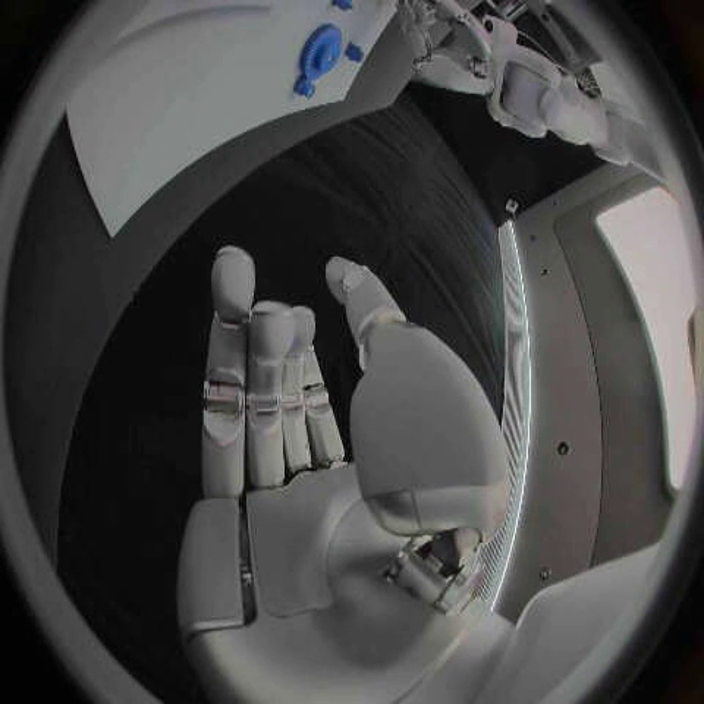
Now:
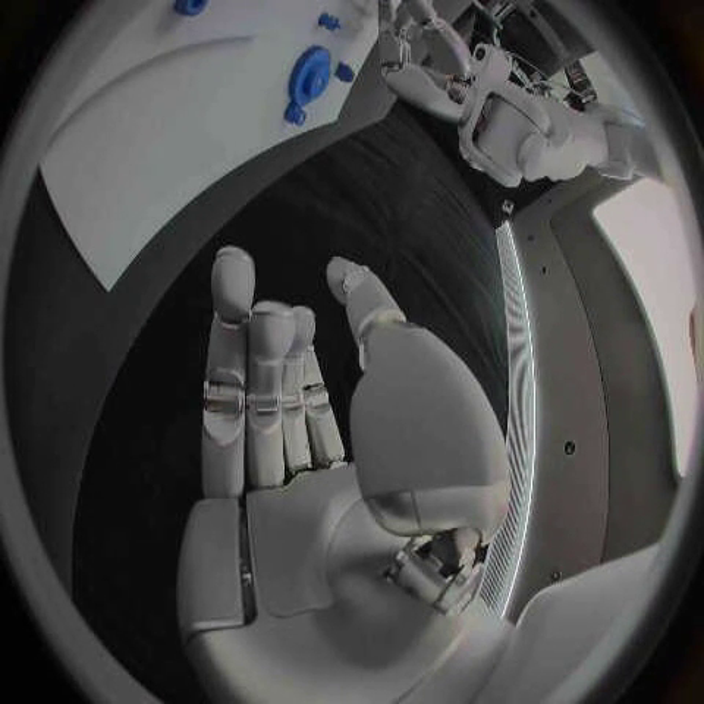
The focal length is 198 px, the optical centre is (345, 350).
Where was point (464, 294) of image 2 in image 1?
[464, 288]
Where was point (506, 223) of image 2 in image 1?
[509, 222]
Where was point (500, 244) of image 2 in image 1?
[502, 243]
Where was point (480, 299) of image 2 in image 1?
[479, 296]
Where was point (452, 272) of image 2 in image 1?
[453, 265]
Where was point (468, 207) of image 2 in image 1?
[472, 204]
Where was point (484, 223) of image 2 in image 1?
[487, 221]
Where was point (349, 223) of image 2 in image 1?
[352, 208]
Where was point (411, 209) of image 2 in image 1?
[414, 199]
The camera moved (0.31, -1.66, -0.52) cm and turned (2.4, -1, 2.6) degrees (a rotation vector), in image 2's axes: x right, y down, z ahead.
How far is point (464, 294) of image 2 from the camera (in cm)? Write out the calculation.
Same point in image 1: (464, 288)
Lens distortion: too large to triangulate
Estimated depth ≈ 110.3 cm
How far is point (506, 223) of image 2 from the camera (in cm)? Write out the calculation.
Same point in image 1: (509, 222)
Lens distortion: too large to triangulate
Estimated depth ≈ 200.8 cm
